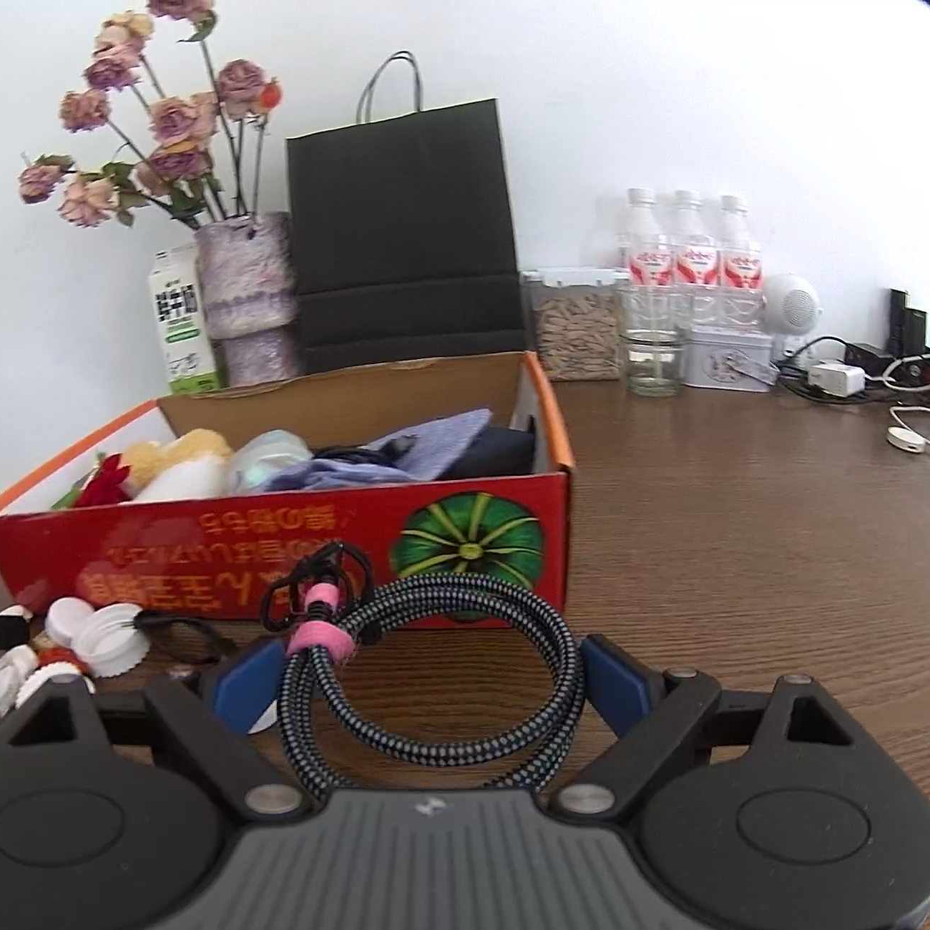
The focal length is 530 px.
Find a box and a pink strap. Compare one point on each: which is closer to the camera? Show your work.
Box: at (194, 556), depth ≈ 21.6 cm
Pink strap: at (314, 631), depth ≈ 13.8 cm
Comparison: 13.8 < 21.6
Answer: pink strap
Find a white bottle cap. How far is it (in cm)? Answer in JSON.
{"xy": [67, 614], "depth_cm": 22.6}
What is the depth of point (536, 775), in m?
0.11
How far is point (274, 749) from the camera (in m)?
0.17
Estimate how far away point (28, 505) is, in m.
0.27
